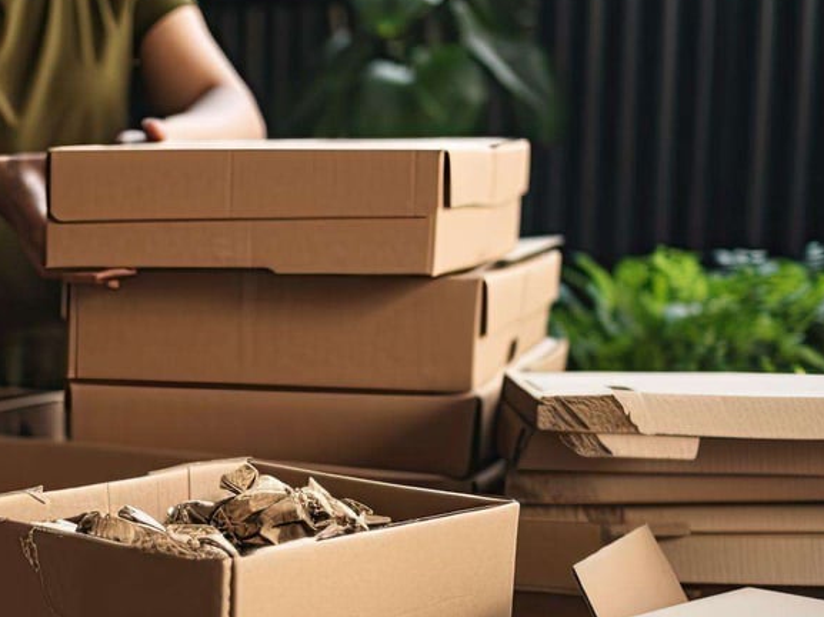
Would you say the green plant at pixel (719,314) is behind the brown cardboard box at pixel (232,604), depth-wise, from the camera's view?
yes
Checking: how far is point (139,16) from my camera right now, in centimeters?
approx. 281.4 centimeters
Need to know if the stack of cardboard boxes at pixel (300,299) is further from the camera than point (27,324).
no
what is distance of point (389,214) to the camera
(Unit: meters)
approx. 2.134 meters
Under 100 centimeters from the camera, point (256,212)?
no
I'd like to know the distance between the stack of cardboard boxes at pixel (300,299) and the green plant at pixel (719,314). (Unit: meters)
approx. 1.006 meters
